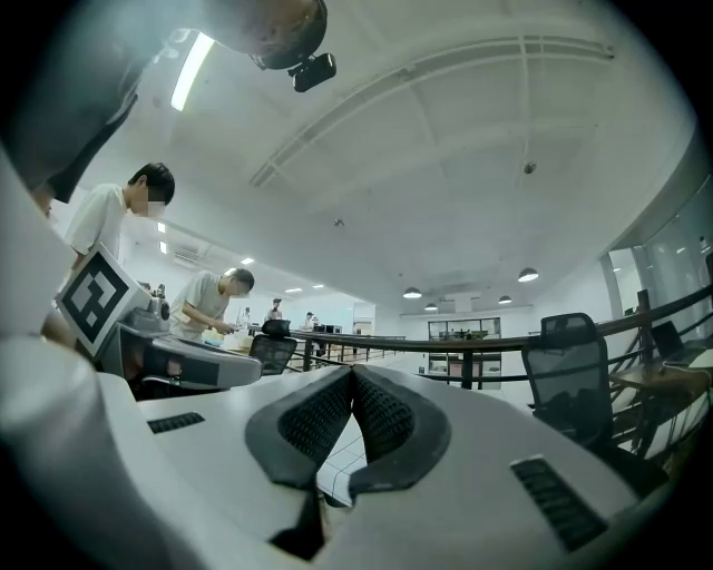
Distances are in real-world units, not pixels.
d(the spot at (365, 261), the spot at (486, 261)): 3.6 m
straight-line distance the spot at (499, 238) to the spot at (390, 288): 3.7 m
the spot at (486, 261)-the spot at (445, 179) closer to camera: the spot at (445, 179)
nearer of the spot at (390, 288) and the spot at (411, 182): the spot at (411, 182)
